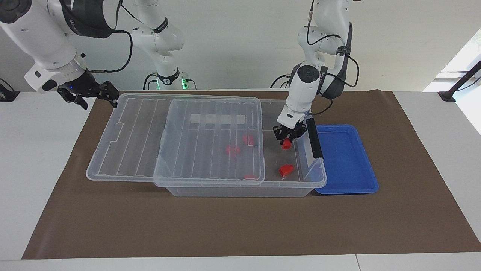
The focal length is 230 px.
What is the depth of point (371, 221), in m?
0.858
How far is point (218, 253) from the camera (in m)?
0.786
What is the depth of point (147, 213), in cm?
86.2
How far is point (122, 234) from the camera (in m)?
0.819
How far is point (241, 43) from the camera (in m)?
1.706
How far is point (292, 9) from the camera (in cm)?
152.6
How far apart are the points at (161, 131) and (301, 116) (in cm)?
51.5
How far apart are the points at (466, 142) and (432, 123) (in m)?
0.159
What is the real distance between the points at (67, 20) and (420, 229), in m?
1.251
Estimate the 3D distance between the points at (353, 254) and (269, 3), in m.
1.449
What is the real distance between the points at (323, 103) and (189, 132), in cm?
72.9
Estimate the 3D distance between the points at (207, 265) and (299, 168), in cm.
51.4
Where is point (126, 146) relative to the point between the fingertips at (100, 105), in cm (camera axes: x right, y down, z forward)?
4.6, 13.5, 7.5
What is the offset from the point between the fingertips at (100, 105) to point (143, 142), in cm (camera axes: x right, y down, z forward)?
10.0, 12.1, 8.6
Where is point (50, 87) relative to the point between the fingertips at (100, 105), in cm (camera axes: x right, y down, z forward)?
-0.3, -2.0, -19.1
